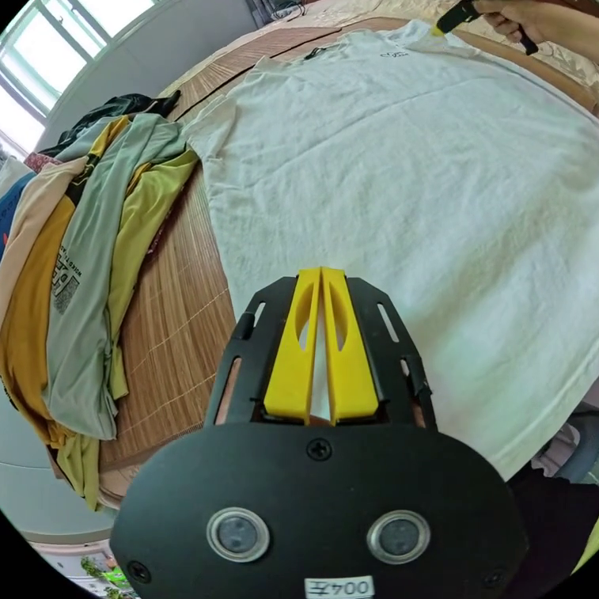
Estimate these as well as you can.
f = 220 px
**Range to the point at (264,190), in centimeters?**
The depth is 27.0 centimeters.

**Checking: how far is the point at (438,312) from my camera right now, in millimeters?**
Maybe 161 millimeters.

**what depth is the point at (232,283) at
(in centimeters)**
Approximately 24.3 centimeters.

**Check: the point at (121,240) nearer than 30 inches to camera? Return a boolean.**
True

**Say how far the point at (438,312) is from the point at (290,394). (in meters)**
~0.150 meters

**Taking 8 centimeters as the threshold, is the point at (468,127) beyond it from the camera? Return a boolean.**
True

